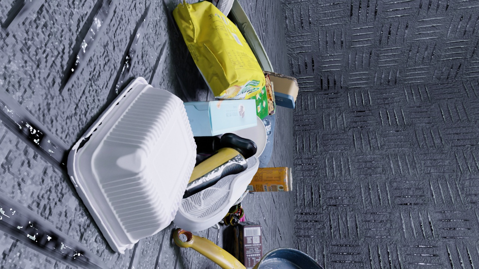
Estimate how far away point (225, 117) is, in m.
0.532
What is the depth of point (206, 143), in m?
0.562
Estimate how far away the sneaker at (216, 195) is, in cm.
57.1
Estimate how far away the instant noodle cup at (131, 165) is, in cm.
38.2
